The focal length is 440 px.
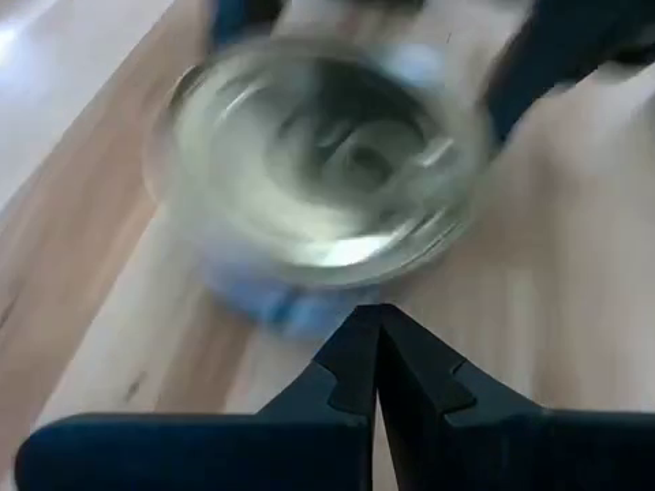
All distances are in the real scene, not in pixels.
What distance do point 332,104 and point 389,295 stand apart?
0.205 ft

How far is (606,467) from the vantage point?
35 millimetres

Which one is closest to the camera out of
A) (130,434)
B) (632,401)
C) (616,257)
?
(130,434)

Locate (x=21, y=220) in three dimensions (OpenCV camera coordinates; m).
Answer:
(-0.096, -0.008, 0.141)

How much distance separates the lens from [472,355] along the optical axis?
0.453 ft

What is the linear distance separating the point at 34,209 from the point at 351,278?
10.8 cm

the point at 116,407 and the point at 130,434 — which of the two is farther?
the point at 116,407

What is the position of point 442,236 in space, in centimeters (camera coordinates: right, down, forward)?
(3.1, -0.2, 11.7)

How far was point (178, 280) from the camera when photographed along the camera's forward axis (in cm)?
13.7

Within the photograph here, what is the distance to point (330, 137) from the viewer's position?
0.125 metres

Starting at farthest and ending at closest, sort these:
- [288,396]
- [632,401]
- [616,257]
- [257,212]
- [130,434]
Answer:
[616,257] > [632,401] > [257,212] > [288,396] > [130,434]

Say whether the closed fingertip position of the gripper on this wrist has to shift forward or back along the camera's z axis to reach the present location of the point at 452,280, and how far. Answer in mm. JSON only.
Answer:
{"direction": "forward", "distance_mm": 42}

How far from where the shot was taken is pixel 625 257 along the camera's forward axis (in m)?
0.167

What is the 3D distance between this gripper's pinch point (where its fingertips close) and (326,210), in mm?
33

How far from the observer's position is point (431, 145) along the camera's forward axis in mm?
122

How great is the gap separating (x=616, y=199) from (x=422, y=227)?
0.391ft

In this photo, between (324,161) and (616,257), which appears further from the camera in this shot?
(616,257)

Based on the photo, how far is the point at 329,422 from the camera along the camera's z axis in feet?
0.113

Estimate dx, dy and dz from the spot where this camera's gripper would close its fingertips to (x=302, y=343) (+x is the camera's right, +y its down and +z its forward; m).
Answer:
(-0.020, 0.009, 0.023)

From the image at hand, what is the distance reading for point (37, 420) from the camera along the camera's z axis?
0.113 metres

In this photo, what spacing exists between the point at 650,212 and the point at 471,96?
0.300 ft

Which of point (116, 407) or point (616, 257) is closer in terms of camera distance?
point (116, 407)

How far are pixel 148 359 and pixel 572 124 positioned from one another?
0.204 metres

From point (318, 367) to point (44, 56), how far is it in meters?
0.182

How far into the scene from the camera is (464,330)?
142mm

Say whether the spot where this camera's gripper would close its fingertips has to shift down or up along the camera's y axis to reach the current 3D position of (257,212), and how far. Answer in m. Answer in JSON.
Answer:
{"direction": "up", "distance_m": 0.028}

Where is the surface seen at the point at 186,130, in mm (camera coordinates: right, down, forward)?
(-35, -29, 111)
